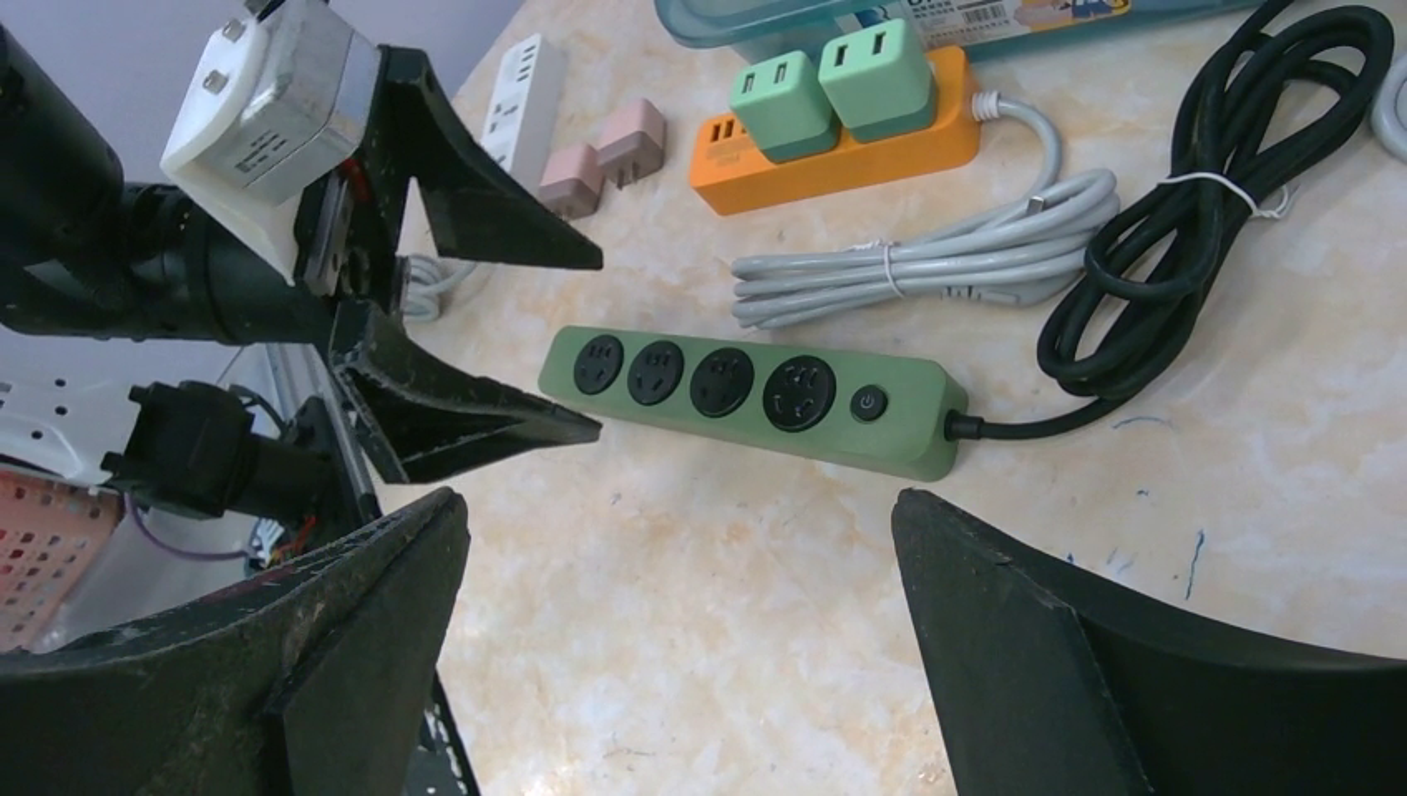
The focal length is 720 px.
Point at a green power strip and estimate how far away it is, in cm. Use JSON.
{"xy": [842, 407], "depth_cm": 31.2}
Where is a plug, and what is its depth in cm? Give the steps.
Pixel: (876, 75)
Opposite edges: (829, 100), (930, 66)
Span in pixels = √((930 - 829)² + (100 - 66)²) = 107 px
True span ≈ 4.5 cm
Depth = focal length × true span / span in pixels = 720 × 4.5 / 107 = 30.3 cm
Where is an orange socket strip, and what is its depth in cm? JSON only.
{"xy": [745, 183], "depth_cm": 40.0}
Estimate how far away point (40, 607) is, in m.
0.814
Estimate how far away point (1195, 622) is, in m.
0.080
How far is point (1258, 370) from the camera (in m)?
0.254
